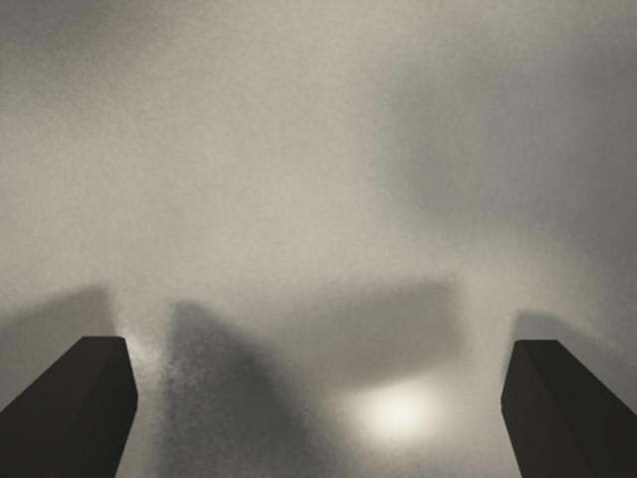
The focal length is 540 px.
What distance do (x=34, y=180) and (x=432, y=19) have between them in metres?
0.067

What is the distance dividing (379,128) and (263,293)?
3.9 centimetres

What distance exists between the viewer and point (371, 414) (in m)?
0.110

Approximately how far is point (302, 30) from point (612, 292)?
6.6 centimetres

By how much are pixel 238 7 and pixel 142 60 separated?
0.055ft

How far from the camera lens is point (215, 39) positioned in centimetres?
8.0

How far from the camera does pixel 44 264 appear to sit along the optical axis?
0.094 m

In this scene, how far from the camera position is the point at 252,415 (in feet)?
0.363

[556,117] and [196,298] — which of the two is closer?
[556,117]

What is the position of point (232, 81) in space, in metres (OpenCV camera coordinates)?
(-0.013, -0.024, 0.083)

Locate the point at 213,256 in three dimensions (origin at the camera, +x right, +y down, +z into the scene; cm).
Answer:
(-1.9, 0.3, 10.0)

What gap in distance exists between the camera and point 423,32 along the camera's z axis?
3.13 inches

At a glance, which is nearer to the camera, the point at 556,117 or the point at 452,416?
the point at 556,117

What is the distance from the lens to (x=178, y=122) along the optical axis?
8.7cm

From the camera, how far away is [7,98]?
0.263 feet

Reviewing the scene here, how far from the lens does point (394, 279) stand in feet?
0.336

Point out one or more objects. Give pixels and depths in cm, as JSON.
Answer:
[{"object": "bowl", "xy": [318, 219], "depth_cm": 9.6}]

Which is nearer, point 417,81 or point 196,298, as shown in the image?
point 417,81
